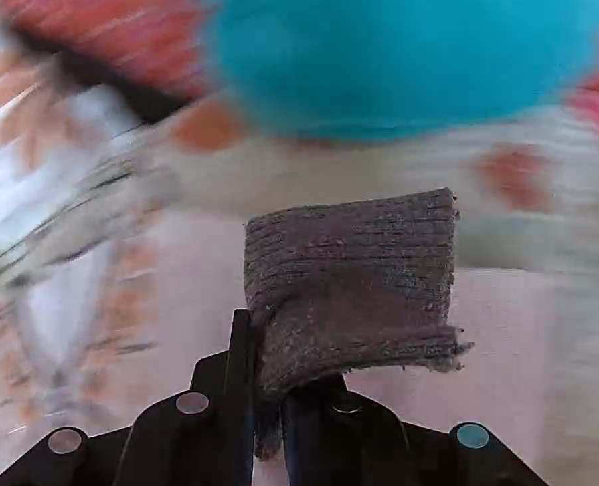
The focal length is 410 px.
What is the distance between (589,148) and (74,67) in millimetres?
508

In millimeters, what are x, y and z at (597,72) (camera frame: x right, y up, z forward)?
(249, 131, 250)

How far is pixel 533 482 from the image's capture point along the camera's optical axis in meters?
0.057

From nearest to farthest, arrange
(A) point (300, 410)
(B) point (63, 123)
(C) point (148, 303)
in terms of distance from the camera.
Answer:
(A) point (300, 410)
(C) point (148, 303)
(B) point (63, 123)

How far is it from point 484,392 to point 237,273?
19.1 cm

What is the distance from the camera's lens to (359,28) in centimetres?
23.8

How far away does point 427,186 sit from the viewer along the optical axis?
11.64 inches

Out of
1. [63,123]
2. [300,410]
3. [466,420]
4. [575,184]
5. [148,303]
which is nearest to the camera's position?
[300,410]

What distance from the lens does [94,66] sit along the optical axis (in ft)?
1.262

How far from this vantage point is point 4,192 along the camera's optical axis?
359mm

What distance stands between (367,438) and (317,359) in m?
0.024

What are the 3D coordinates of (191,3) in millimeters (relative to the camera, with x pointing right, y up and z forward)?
(-108, 249, 363)

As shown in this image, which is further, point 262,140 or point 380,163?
point 262,140

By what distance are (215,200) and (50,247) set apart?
22.3 cm

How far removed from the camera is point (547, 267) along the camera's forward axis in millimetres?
241

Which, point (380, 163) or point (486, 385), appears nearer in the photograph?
point (486, 385)

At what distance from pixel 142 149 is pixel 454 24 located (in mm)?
350

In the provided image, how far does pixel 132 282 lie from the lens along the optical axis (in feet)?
1.117

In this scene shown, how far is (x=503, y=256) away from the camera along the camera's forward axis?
25.6 centimetres

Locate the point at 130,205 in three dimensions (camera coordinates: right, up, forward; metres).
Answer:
(-0.174, 0.037, 0.397)

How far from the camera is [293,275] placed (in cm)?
11.6

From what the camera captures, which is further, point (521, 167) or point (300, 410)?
point (521, 167)

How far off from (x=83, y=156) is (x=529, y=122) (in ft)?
1.410
